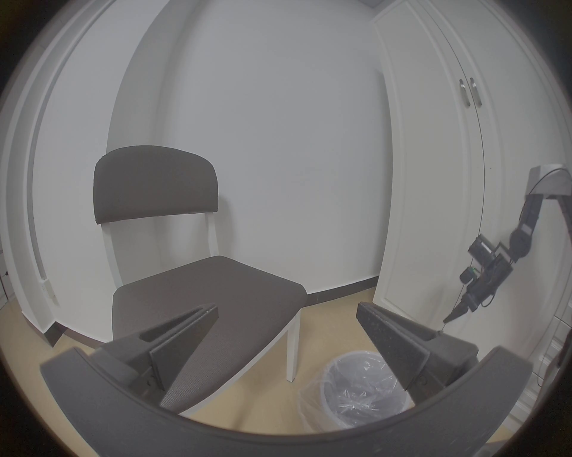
Please report how much more distance separates the camera from the point at x=286, y=157 than from the point at x=224, y=300. Report lengths in centimetres. 37.0 cm
Does the point at x=300, y=247 sit beyond the 100 cm mark from the camera? (yes/no) no
Which one's further back, the point at x=181, y=175 or the point at x=200, y=107? the point at x=200, y=107
Distance of the point at x=173, y=222 from the lens (centimetres)? 56.9 cm
what is distance of the point at x=246, y=133 to the camera
Report lengths in centimetres. 58.7 cm
How far is the point at x=173, y=222 from the point at x=246, y=133 (centimetres)? 49.3 cm
